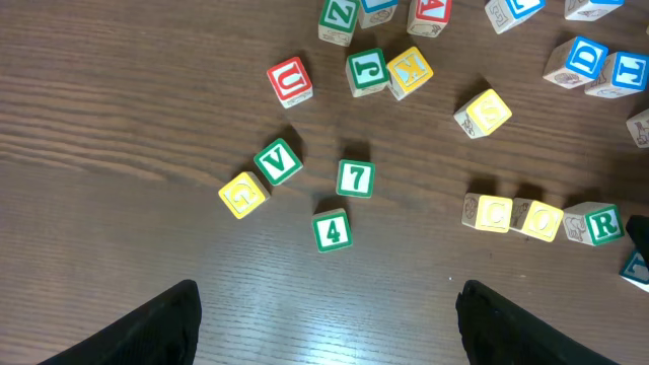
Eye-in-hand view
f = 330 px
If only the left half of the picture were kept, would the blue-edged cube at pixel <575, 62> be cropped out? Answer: Yes.
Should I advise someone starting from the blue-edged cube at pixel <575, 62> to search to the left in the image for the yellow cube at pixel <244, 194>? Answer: Yes.
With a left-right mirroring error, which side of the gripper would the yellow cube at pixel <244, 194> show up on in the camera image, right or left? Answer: Right.
